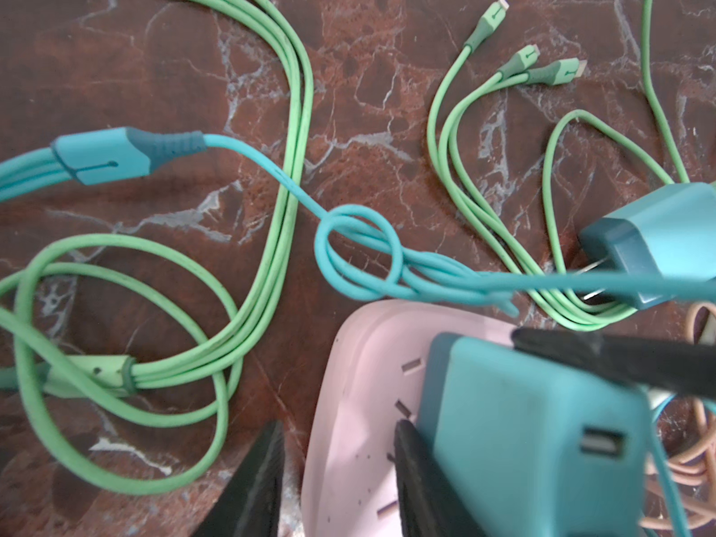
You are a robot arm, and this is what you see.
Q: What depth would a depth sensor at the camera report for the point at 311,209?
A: It's roughly 11.7 centimeters from the lens.
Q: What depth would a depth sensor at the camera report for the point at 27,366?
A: It's roughly 8.1 centimeters from the lens.
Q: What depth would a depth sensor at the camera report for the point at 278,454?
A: It's roughly 8.5 centimeters from the lens.
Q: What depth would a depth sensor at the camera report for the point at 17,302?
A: It's roughly 8.1 centimeters from the lens.
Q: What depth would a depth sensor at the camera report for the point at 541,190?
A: It's roughly 16.8 centimeters from the lens.
